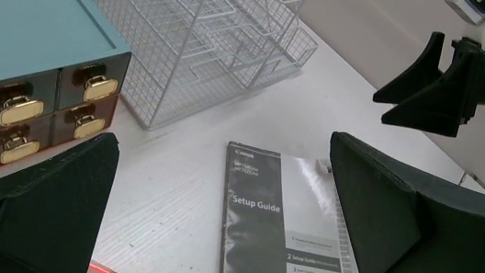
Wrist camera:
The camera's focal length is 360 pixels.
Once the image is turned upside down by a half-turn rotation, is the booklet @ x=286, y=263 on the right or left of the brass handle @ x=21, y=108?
Left

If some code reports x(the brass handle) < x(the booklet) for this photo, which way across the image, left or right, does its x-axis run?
Right

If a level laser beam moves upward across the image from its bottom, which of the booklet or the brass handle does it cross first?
The booklet

